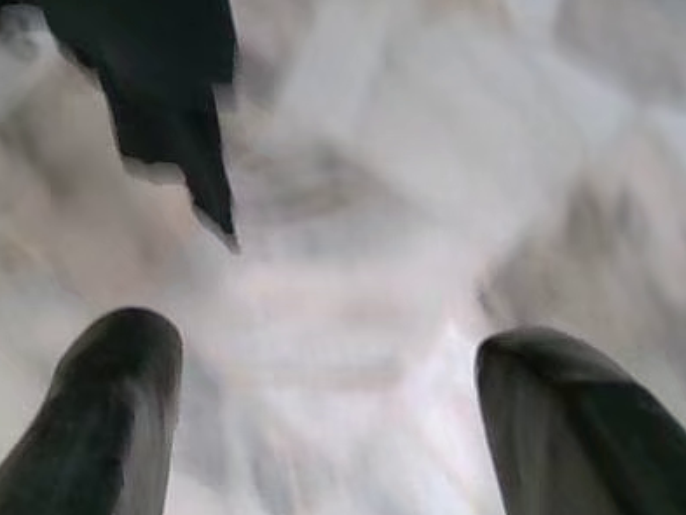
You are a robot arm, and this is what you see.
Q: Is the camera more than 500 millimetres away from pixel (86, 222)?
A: yes
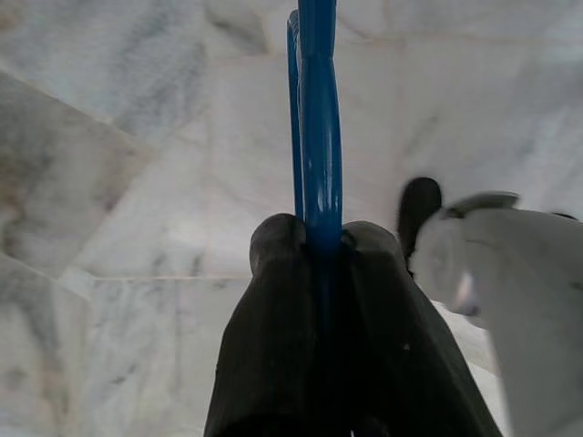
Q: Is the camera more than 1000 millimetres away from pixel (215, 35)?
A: no
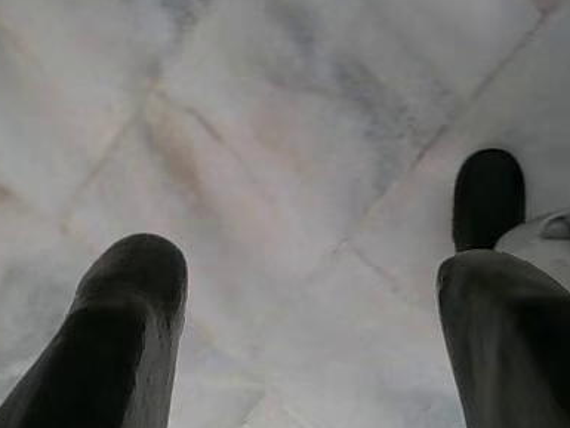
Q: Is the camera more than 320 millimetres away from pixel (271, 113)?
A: yes
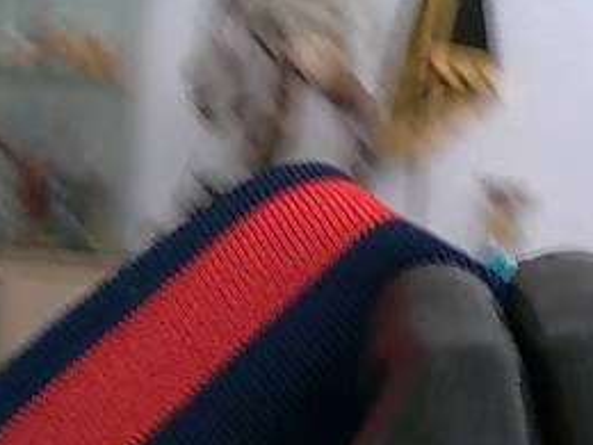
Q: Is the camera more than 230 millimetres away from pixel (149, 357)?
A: no
